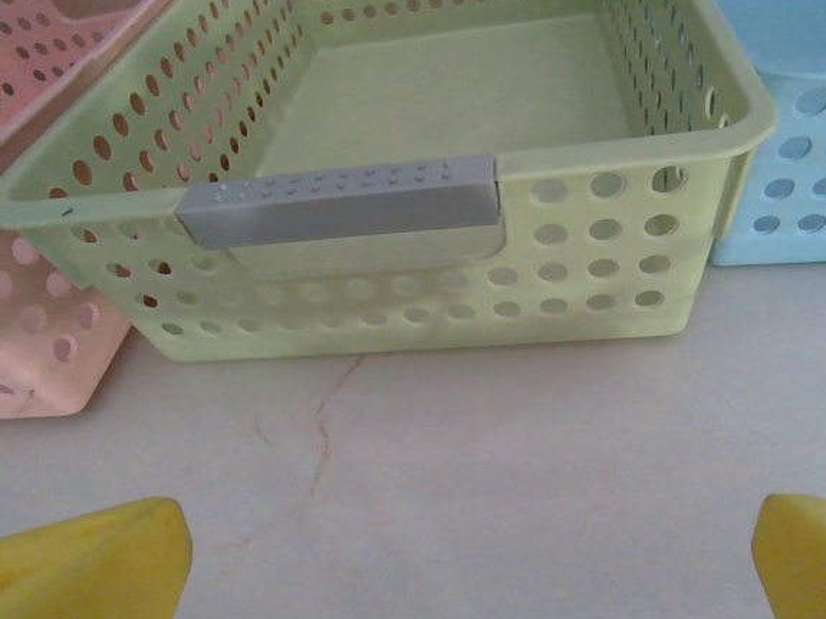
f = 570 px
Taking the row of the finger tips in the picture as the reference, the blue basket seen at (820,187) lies above it.
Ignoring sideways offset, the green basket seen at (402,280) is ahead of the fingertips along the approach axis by 8.8 cm.
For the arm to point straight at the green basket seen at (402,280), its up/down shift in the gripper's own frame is 0.8 cm up.
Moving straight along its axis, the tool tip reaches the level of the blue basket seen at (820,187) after 11.3 cm.
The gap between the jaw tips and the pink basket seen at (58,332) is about 17.2 cm.
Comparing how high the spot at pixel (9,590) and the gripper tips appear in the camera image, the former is lower.
